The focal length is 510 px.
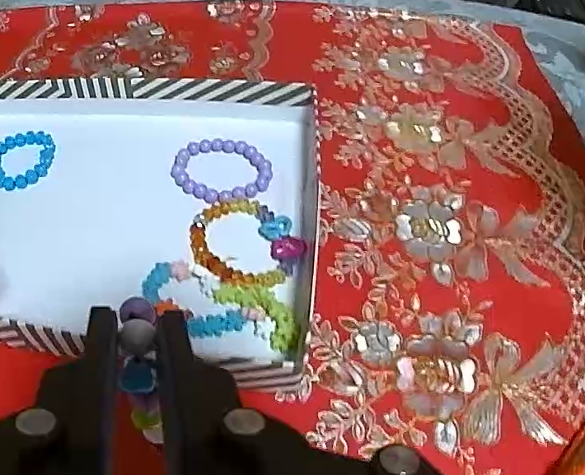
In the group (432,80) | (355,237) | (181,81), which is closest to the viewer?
(355,237)

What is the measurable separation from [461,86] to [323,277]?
0.854ft

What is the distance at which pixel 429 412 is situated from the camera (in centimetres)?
25.1

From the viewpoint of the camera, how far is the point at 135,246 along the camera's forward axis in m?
0.306

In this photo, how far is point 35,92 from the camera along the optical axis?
0.375 metres

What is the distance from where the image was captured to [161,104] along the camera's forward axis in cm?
38.3

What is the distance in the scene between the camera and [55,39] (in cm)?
49.7

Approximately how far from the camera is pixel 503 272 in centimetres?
31.1

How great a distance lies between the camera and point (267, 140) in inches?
14.86

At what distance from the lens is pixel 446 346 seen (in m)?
0.277

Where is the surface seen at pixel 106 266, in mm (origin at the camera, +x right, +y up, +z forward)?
(-113, -19, 295)

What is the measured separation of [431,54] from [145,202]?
331mm

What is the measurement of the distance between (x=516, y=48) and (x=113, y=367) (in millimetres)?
550

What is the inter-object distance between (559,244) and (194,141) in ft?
0.923

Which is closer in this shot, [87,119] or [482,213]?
[482,213]

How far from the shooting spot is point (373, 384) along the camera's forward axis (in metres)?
0.260

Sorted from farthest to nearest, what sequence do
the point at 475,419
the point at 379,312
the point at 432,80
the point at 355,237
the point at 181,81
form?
the point at 432,80
the point at 181,81
the point at 355,237
the point at 379,312
the point at 475,419

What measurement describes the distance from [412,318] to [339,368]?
0.176 ft

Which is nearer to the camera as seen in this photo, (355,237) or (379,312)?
(379,312)

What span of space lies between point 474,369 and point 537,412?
0.049m

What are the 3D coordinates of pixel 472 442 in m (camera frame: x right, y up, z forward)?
(0.102, -0.105, 0.240)

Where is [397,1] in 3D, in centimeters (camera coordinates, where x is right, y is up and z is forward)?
(14.8, 28.3, 57.6)
